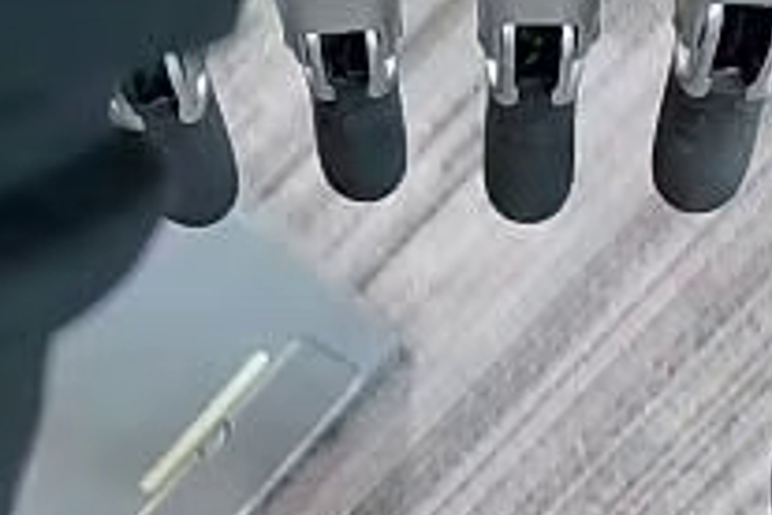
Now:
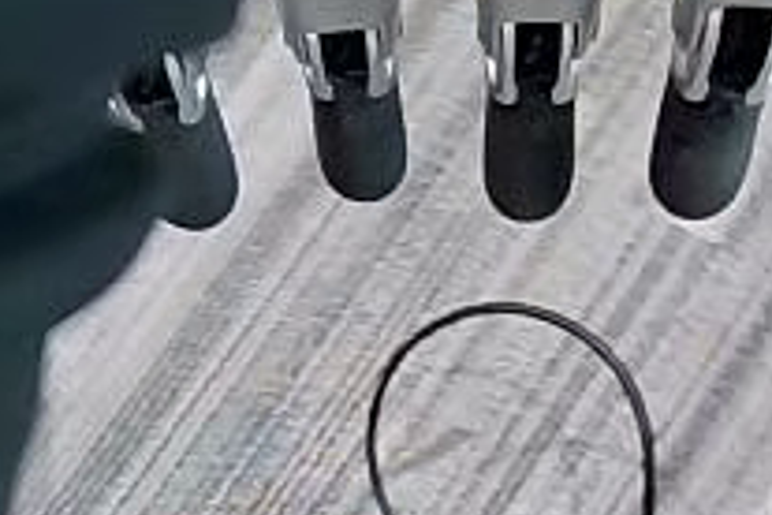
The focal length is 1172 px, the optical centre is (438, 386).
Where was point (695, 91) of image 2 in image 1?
on the gripper
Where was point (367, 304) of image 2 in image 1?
[759, 312]
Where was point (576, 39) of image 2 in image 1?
on the gripper
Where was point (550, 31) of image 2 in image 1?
on the gripper
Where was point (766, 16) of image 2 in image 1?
on the gripper
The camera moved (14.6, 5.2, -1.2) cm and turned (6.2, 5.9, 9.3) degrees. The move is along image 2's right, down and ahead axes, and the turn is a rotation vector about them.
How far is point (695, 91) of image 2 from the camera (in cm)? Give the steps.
Same point in image 1: it moves with the camera, so can't triangulate
Depth by eye: about 17.1 cm
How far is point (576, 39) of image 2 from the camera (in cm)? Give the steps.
Same point in image 1: it moves with the camera, so can't triangulate
Depth by eye: about 17.8 cm
